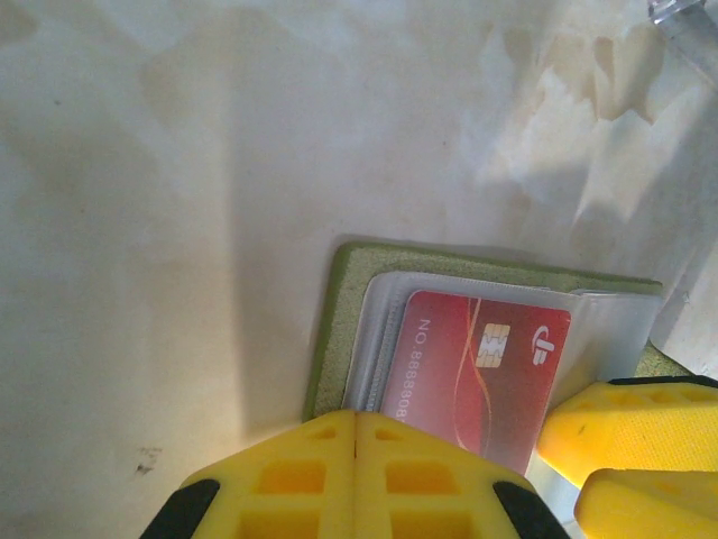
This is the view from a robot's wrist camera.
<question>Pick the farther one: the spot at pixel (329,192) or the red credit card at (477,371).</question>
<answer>the red credit card at (477,371)</answer>
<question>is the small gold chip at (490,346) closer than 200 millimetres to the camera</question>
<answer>yep</answer>
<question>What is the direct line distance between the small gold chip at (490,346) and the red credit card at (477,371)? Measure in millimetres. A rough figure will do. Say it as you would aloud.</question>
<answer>seven millimetres</answer>
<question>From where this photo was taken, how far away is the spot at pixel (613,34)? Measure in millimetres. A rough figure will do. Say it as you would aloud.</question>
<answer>one hundred seventeen millimetres</answer>
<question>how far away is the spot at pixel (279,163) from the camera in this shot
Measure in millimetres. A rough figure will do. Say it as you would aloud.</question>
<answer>seventy-four millimetres</answer>
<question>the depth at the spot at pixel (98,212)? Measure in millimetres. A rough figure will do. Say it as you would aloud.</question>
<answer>sixty millimetres</answer>
